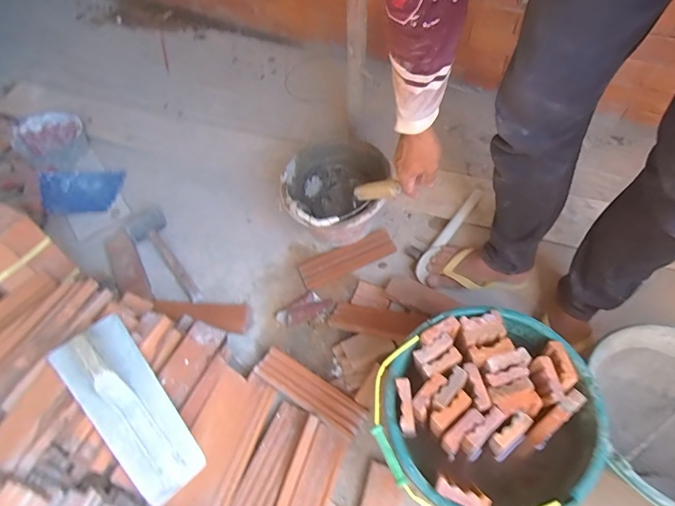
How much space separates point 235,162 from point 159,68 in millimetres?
548

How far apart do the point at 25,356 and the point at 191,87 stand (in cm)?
99.3

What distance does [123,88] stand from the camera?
1.284 meters

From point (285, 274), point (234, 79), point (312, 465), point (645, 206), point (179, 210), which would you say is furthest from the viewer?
point (234, 79)

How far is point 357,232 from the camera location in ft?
3.051

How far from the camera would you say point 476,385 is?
22.05 inches

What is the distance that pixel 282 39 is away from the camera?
146.5cm

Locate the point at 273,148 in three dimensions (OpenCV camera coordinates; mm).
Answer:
(-192, -313, 1178)

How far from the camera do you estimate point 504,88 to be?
1.877 feet

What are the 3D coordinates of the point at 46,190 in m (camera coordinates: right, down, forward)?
(-0.798, -0.172, 1.076)

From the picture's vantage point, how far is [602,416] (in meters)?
0.547

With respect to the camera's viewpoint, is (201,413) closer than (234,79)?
Yes

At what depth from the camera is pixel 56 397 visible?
0.606m

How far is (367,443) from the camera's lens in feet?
2.463

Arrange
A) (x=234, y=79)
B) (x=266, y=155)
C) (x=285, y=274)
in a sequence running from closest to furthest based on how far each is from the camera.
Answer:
1. (x=285, y=274)
2. (x=266, y=155)
3. (x=234, y=79)

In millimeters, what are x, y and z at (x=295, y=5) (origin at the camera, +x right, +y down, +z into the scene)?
(-143, -845, 1340)

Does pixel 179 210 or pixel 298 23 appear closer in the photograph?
pixel 179 210

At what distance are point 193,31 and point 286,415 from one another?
1.521 meters

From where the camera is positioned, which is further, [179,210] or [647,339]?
[179,210]

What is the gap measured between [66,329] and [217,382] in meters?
0.271

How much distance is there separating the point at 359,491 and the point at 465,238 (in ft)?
1.936

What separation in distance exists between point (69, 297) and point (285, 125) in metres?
0.755

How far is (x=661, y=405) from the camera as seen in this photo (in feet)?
2.248
